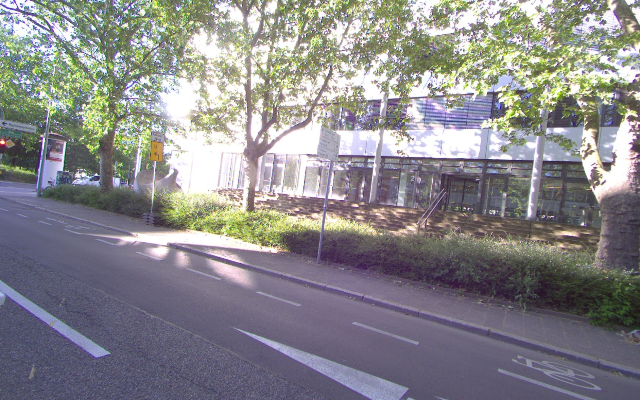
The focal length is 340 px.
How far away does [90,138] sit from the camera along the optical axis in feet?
55.1

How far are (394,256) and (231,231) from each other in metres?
5.65

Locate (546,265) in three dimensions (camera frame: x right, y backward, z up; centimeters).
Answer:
(462, -679, -128)

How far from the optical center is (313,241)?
988 cm

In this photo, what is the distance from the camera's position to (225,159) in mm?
31394

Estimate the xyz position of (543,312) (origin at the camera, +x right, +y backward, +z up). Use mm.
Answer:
(4431, -6577, -2145)

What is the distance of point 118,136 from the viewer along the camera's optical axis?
18701 millimetres

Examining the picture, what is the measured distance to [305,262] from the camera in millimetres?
9260

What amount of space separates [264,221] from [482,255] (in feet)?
22.2

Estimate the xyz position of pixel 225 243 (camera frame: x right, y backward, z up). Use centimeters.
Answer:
(-302, -1067, -134)

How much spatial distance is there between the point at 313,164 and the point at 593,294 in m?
21.5

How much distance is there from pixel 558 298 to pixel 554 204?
1905 inches

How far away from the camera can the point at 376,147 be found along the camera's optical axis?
18.5 m

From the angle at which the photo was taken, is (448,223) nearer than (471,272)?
No

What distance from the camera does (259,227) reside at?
11091 mm

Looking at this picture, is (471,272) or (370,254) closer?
(471,272)

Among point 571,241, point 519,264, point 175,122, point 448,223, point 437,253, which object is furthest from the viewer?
point 175,122

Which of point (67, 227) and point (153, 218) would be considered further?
point (153, 218)

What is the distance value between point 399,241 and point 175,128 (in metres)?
16.1

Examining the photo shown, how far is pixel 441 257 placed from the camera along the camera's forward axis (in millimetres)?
7850

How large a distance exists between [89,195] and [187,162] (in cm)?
1709

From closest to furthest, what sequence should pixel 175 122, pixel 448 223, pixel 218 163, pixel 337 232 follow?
1. pixel 337 232
2. pixel 448 223
3. pixel 175 122
4. pixel 218 163

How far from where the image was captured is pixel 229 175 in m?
26.4
